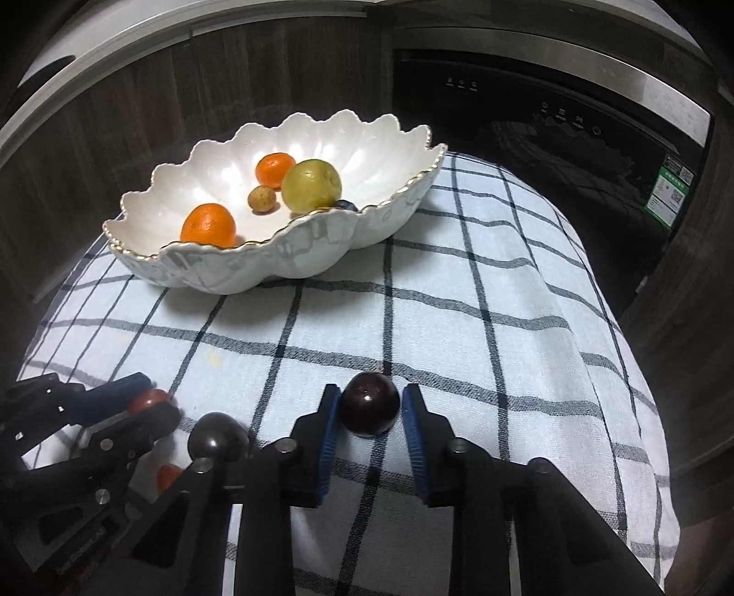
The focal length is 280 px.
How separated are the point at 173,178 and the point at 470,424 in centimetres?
34.2

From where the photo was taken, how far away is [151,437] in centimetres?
9.5

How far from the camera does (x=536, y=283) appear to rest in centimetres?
16.1

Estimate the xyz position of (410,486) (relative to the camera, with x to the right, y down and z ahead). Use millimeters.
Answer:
(16, 71, 101)

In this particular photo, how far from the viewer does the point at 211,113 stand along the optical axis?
36.6 cm

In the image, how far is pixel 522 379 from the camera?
0.128 meters

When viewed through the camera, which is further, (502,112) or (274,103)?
(274,103)

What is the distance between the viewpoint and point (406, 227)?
8.57 inches

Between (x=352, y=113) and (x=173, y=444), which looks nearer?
(x=173, y=444)

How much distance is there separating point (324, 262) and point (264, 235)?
0.314ft

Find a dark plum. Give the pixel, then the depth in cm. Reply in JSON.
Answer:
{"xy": [369, 409], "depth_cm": 10.7}

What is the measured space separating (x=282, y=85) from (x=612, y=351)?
63.6 cm

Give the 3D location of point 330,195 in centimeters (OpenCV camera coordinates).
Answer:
(-3.0, -8.9, 19.6)

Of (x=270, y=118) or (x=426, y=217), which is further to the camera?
(x=270, y=118)

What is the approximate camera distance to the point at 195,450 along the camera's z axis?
93 millimetres

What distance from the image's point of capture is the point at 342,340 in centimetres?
15.2

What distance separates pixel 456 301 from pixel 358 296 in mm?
60

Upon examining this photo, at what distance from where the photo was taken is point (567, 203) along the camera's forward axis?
0.313 m
